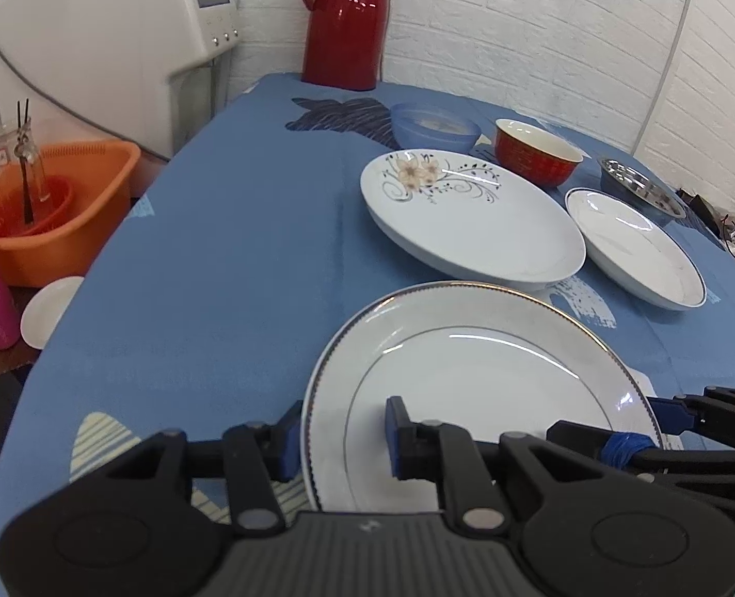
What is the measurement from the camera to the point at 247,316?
20.6 centimetres

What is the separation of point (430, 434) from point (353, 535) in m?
0.056

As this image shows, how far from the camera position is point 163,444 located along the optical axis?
0.083 metres

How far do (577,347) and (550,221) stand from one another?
15.1 cm

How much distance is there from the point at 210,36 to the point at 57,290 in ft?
1.379

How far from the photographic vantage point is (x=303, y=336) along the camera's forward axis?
0.203m

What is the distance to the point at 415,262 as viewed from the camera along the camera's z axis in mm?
262

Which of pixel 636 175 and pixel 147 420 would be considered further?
pixel 636 175

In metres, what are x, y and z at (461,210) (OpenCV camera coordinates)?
(0.080, -0.076, 0.318)

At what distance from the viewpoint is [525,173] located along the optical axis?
37.8cm

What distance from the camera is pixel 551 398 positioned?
0.599 ft

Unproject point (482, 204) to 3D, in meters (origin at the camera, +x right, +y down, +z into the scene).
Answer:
(0.104, -0.086, 0.332)

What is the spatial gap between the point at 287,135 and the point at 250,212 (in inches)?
6.59

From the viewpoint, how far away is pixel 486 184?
34.3cm

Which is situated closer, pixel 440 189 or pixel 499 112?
pixel 440 189

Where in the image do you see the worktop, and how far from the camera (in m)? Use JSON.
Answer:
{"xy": [237, 260], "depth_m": 0.238}

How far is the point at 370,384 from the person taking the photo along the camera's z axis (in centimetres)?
17.1

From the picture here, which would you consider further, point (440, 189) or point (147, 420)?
point (440, 189)

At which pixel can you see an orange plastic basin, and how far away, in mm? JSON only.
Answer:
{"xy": [77, 253], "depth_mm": 382}
